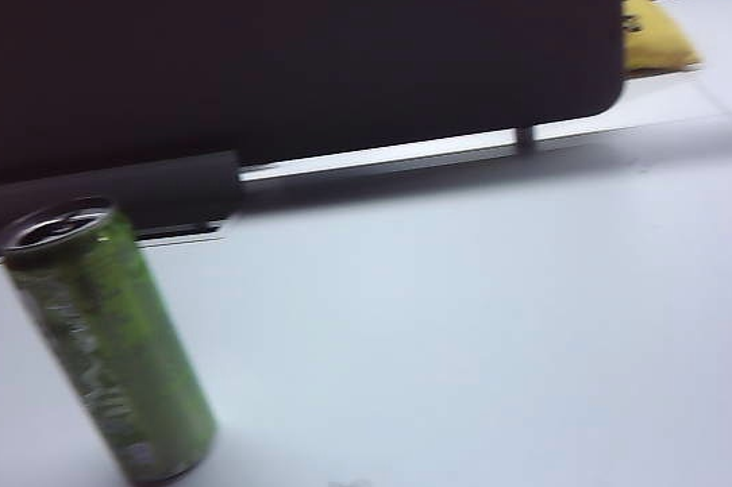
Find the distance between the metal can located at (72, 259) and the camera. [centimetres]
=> 27.0
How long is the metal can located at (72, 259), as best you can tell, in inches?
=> 5.9
